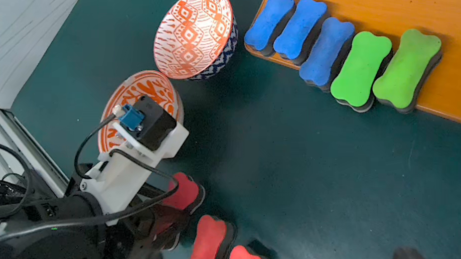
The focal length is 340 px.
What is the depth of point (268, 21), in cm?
40.5
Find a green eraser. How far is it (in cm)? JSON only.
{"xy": [396, 88], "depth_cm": 30.9}
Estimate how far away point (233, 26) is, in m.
0.394
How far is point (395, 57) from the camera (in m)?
0.321
